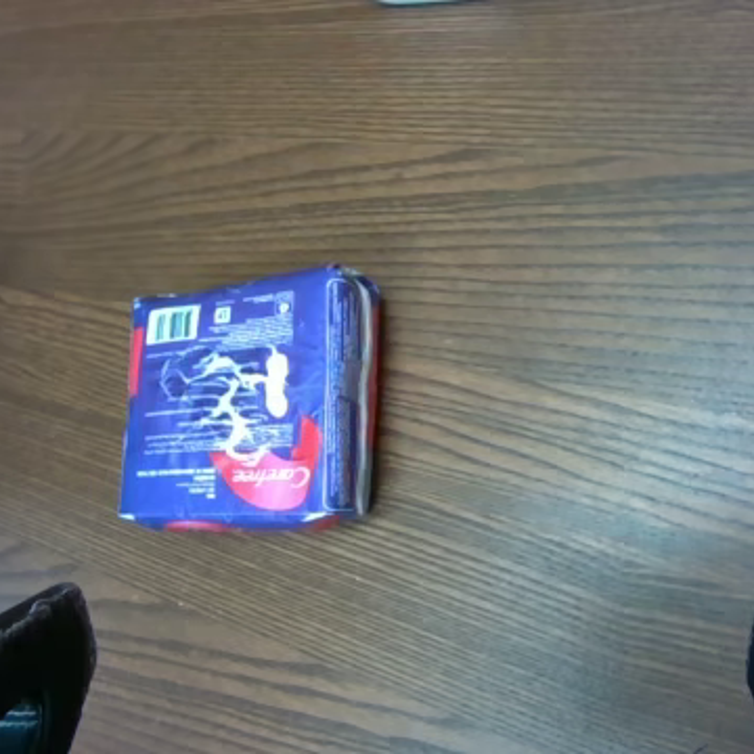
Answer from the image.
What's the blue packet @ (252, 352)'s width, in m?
0.126 m

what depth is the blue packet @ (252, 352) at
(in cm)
It's about 32.4 cm away.

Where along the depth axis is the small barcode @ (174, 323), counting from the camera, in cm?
That's 34.7 cm.

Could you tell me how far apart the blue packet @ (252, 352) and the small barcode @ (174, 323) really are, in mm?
I'd say 53 mm.

